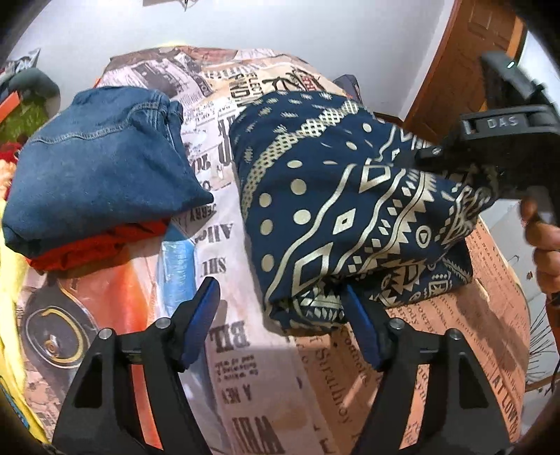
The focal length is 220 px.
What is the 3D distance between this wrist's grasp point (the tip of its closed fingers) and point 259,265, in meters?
0.023

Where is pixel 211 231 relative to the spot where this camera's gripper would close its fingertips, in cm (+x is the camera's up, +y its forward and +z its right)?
(3.0, 5.3, -6.1)

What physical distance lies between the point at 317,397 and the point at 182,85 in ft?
1.883

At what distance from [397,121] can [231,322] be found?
241.2 cm

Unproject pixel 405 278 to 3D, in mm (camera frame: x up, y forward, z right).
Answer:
(-38, 135, 91)

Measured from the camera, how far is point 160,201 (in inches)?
6.08

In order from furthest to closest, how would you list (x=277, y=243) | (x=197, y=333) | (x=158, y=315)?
(x=158, y=315), (x=277, y=243), (x=197, y=333)

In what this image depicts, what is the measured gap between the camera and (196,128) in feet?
1.007

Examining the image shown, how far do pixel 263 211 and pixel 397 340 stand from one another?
9.4 centimetres

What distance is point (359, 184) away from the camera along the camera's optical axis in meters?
0.104

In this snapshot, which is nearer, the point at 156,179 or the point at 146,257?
the point at 156,179

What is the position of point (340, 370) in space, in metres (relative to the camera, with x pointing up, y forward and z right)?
(-0.088, 0.107, 0.037)

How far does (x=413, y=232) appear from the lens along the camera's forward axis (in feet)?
0.342

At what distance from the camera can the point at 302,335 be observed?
123 mm

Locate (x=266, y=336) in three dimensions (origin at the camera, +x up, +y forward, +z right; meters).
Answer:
(-0.069, 0.123, -0.009)

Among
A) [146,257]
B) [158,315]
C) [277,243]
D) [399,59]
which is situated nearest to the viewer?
[277,243]

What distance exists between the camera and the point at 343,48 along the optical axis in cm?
110.9

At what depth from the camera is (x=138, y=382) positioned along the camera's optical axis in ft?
0.383

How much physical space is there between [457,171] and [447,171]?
1.0 cm

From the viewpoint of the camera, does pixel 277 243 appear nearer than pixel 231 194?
Yes

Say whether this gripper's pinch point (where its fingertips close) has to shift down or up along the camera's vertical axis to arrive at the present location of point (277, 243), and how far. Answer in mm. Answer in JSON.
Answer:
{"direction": "up", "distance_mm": 26}

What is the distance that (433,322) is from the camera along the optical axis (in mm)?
135

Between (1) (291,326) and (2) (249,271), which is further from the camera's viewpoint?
(2) (249,271)

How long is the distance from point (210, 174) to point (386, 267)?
0.643ft

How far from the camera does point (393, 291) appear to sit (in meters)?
0.138

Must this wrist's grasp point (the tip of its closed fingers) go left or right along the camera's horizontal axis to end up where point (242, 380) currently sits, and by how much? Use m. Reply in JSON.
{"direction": "left", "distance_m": 0.023}

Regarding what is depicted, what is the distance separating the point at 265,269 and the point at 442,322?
164 mm
